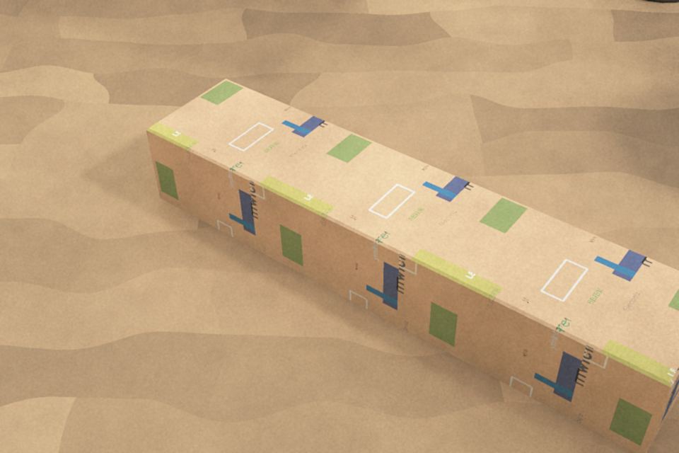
**Question:** farther from camera: pixel (338, 282) than pixel (319, 111)?
A. No
B. Yes
**Answer:** A

**Question:** farther from camera: pixel (468, 338) than pixel (13, 134)?
A. Yes
B. No
**Answer:** B

**Question:** How far away does pixel (364, 394) sit from the point where this was shot?
A. 27 cm
B. 12 cm
C. 3 cm
D. 6 cm
**Answer:** A

**Question:** Depth estimate for pixel (599, 425), please.
A. 25 cm
B. 14 cm
**Answer:** A

**Question:** How far does pixel (202, 340) lie from the point of view of this shot?
A. 29 cm
B. 20 cm
C. 14 cm
**Answer:** A

**Question:** Report the point-to-point distance between pixel (202, 340) and pixel (468, 338).
A. 34 cm
B. 9 cm
C. 14 cm
D. 22 cm
**Answer:** B

